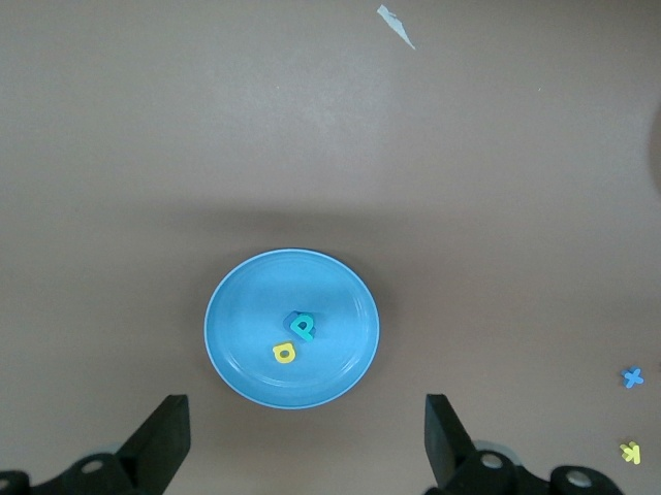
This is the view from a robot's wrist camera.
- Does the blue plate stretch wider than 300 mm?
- no
